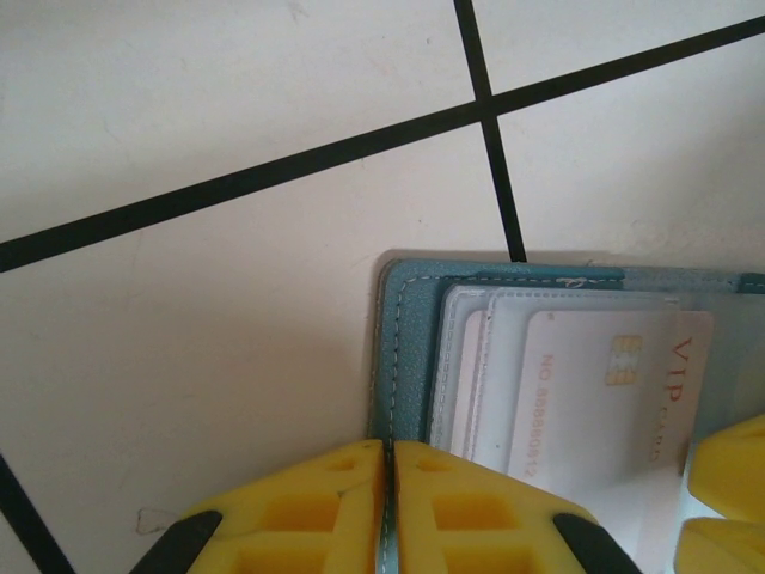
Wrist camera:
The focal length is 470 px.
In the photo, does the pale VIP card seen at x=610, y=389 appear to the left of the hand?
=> No.
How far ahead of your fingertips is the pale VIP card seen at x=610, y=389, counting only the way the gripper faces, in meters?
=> 0.016 m.
